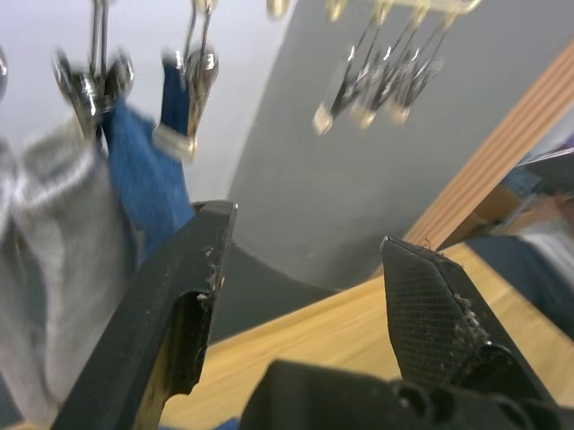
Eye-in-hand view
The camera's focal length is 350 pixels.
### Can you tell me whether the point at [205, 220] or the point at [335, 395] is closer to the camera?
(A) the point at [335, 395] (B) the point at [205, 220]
(A)

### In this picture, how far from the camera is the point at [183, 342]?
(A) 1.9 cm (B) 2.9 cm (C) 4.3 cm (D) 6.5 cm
(D)

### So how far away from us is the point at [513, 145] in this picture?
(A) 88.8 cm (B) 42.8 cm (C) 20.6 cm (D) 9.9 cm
(B)

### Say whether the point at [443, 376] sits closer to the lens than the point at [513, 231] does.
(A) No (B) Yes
(B)

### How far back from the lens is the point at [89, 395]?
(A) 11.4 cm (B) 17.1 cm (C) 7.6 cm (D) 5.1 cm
(D)

